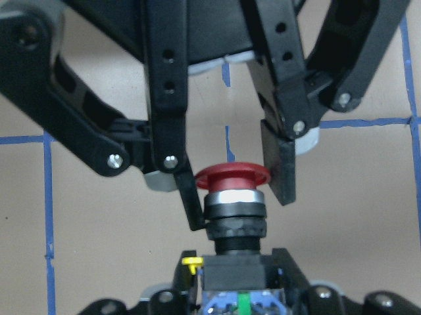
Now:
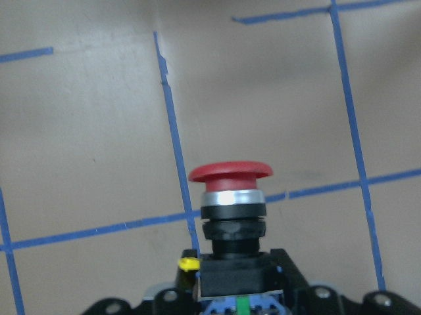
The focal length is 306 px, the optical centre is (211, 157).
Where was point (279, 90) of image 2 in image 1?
[349, 201]
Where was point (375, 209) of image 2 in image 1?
out of view
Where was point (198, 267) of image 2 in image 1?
moved
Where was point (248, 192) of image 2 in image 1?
moved
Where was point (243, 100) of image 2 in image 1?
[310, 207]
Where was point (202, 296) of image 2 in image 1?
on the gripper
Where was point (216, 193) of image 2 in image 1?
moved
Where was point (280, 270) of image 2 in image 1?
on the gripper
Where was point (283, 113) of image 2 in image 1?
[350, 226]
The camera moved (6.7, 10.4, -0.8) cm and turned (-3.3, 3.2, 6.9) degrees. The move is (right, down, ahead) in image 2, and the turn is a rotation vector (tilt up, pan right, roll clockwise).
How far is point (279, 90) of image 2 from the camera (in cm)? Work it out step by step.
In image 1: (349, 201)
Lens distortion: small
Without the rotation = (349, 201) rotated by (3.3, -3.2, -6.9) degrees = (331, 167)
Disparity in y = 167 - 90 = 77 px
Pixels from centre = 167 - 157 = 10 px
Depth = (focal length * move down - pixels from centre * move ahead) / disparity = (306 * 10.4 - 10 * (-0.8)) / 77 = (3182.4 - (-8)) / 77 = 3190.4 / 77 = 41.4 cm
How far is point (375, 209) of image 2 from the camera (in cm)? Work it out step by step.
In image 1: out of view, so can't triangulate
Estimated depth: about 41.4 cm
